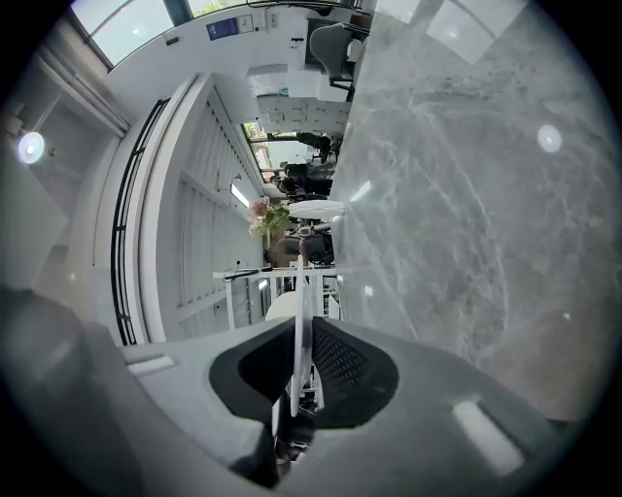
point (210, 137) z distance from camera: 2.25 meters.
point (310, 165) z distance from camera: 3.64 meters.
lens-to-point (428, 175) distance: 0.17 meters.
